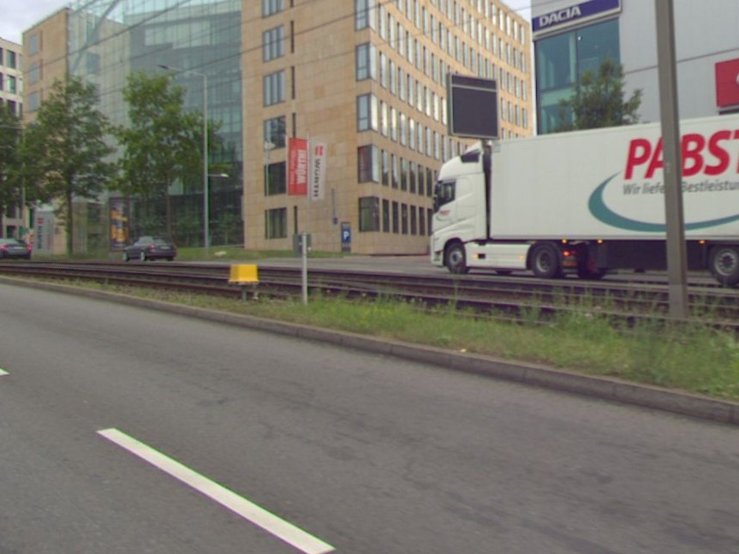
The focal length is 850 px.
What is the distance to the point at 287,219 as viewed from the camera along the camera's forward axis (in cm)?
6029

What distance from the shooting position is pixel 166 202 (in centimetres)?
5863

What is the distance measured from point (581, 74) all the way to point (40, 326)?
23.3m

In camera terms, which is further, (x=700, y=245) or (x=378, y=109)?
(x=378, y=109)

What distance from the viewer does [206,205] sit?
5516 centimetres

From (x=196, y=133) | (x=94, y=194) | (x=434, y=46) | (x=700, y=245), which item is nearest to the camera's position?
(x=700, y=245)

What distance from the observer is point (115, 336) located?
11.6 meters

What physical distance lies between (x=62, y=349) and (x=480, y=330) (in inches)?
190

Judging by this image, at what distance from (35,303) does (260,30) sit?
55.7 m

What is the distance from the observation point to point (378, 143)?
59.8 meters

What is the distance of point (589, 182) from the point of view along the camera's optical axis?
72.1 feet

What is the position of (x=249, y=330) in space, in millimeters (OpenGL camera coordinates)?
(-1490, -647, -11484)

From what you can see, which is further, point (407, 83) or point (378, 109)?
point (407, 83)

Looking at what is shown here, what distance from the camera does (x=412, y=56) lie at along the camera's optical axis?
69.5 metres

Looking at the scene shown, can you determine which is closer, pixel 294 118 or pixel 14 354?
pixel 14 354

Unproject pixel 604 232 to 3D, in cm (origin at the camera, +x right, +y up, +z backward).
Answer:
(608, 109, -2159)

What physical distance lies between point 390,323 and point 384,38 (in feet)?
180

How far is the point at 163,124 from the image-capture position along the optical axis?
56.0 metres

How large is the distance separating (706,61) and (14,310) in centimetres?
3222

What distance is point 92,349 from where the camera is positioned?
10541 mm

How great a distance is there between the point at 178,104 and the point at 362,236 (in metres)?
15.0

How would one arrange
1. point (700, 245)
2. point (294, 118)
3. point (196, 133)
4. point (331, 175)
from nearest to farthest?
1. point (700, 245)
2. point (196, 133)
3. point (331, 175)
4. point (294, 118)

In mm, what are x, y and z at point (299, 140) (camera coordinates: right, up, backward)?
(-5129, 9897, -64829)
